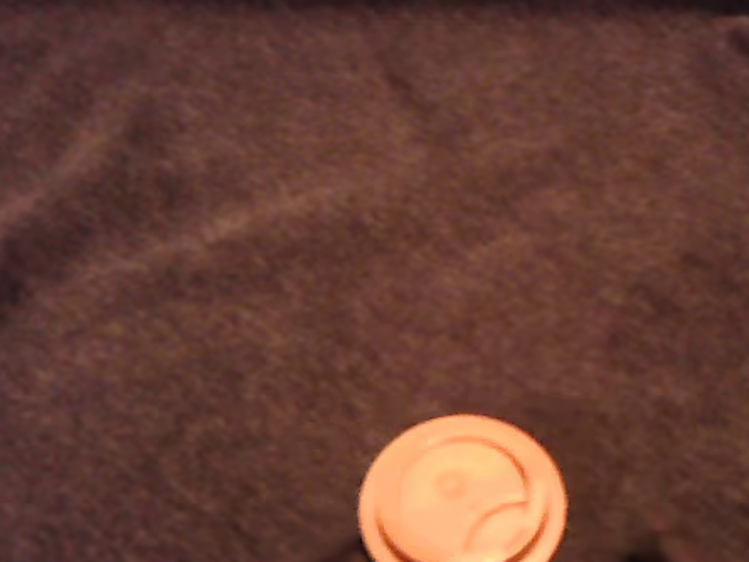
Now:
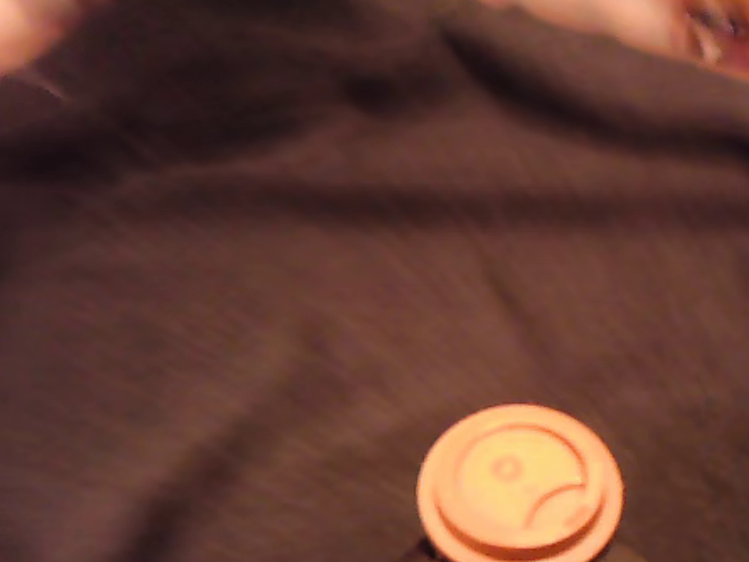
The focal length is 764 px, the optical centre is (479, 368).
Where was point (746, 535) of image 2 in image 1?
[696, 359]
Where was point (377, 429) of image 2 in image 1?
[220, 237]
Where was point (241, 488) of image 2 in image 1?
[25, 310]
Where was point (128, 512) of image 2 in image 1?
out of view
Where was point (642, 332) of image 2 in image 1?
[570, 123]
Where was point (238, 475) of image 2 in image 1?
[21, 293]
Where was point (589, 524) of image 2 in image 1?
moved
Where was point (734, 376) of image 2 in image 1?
[683, 174]
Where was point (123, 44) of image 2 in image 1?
out of view
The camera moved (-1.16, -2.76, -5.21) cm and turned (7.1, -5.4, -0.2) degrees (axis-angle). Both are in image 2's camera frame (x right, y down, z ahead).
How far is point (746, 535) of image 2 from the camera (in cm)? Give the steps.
In image 1: (696, 359)
Lens distortion: small
Corrected for the turn = (696, 359) rotated by (-7.1, 5.4, 0.2) degrees = (778, 456)
Parallax in y = 456 − 535 = -79 px
Pixels from centre = 456 − 368 = 88 px
Depth = (focal length × move down − pixels from centre × move ahead) ÷ parallax = (764 × (-2.76) − 88 × (-5.21)) ÷ (-79) = (-2108.64 − (-458.48)) ÷ (-79) = -1650.16 ÷ (-79) = 20.9 cm
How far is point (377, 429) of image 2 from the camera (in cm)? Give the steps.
In image 1: (220, 237)
Lens distortion: small
Corrected for the turn = (220, 237) rotated by (-7.1, 5.4, 0.2) degrees = (301, 334)
Parallax in y = 334 − 429 = -95 px
Pixels from centre = 334 − 368 = -34 px
Depth = (focal length × move down − pixels from centre × move ahead) ÷ parallax = (764 × (-2.76) − (-34) × (-5.21)) ÷ (-95) = (-2108.64 − 177.14) ÷ (-95) = -2285.78 ÷ (-95) = 24.1 cm
